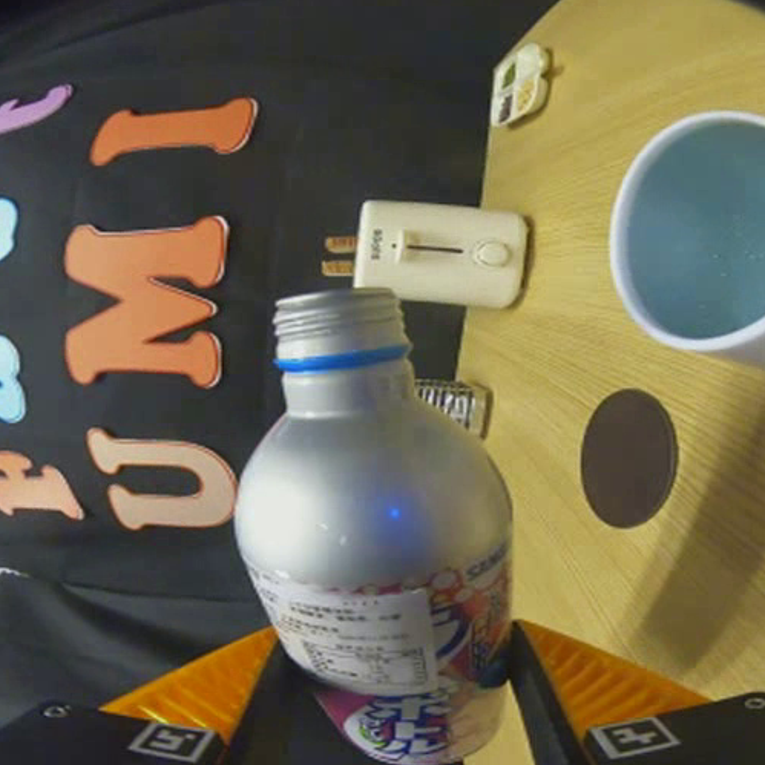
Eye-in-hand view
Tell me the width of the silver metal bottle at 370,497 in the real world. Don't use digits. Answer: six centimetres
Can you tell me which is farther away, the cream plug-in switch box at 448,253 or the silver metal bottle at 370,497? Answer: the cream plug-in switch box
